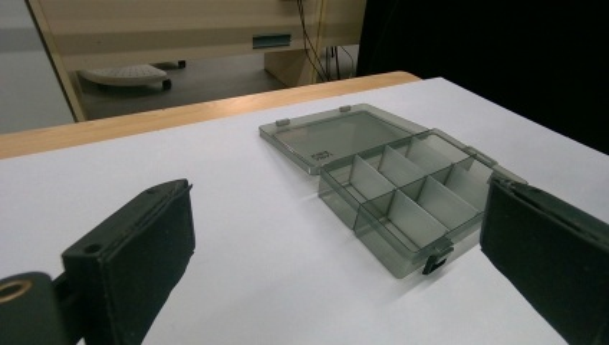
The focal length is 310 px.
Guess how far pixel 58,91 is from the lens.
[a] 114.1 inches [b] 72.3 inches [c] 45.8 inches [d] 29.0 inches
c
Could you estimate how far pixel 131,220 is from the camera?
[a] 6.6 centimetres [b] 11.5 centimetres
a
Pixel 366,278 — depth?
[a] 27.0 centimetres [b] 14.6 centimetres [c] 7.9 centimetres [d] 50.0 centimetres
a
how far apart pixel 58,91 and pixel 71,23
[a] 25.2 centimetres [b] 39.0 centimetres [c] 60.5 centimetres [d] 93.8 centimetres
a
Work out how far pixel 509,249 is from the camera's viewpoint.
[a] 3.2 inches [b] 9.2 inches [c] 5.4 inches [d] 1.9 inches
a
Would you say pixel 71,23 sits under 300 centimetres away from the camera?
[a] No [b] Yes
b
